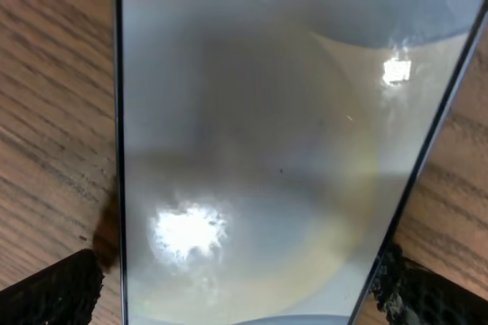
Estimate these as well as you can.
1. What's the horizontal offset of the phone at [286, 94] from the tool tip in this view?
Right by 1.2 cm.
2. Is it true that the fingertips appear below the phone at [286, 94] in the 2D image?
Yes.
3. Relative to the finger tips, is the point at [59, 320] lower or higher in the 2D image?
Lower.
